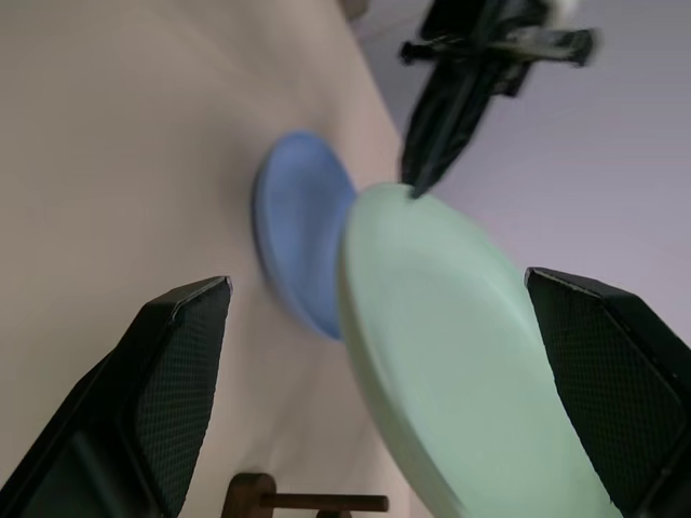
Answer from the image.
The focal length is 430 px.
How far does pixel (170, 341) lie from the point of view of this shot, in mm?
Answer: 67 millimeters
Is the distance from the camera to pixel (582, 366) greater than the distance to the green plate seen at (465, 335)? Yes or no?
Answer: No
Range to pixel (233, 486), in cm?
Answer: 24.3 centimeters
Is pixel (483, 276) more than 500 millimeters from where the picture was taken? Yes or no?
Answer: No
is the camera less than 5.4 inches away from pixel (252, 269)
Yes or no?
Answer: No
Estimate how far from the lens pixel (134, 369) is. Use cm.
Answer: 6.1 centimeters
